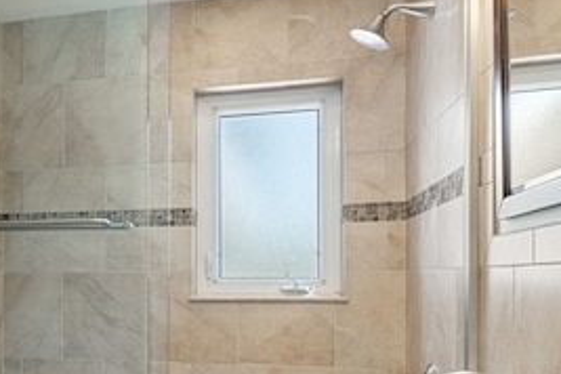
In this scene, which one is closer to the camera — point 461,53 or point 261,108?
point 461,53

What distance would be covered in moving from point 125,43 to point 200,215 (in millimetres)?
811

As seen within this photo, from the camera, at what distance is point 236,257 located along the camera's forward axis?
2742mm

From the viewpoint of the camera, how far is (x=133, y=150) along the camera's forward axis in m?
2.29

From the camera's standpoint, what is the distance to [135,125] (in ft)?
7.57

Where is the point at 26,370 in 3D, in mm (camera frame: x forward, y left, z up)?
(2241, 965, -695)

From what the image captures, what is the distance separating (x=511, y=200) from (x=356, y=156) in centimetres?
128

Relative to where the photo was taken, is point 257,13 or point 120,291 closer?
point 120,291

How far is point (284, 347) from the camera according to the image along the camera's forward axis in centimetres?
260

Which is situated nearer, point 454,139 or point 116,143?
point 454,139

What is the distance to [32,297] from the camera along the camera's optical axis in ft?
7.48

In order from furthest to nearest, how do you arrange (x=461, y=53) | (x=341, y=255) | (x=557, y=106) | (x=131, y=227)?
(x=341, y=255)
(x=131, y=227)
(x=461, y=53)
(x=557, y=106)

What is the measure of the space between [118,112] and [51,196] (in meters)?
0.41

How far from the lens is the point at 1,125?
7.75 ft

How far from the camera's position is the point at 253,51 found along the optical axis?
2.81 m

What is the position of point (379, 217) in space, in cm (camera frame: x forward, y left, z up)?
(266, -37, -13)

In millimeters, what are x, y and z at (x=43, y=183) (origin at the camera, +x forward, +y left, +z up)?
(2336, 901, 18)

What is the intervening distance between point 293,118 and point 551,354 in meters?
1.71

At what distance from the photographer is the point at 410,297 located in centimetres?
253

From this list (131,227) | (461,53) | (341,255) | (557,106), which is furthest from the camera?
(341,255)

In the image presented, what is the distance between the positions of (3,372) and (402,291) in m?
1.59

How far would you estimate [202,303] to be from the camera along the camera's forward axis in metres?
2.66

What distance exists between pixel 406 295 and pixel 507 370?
108cm
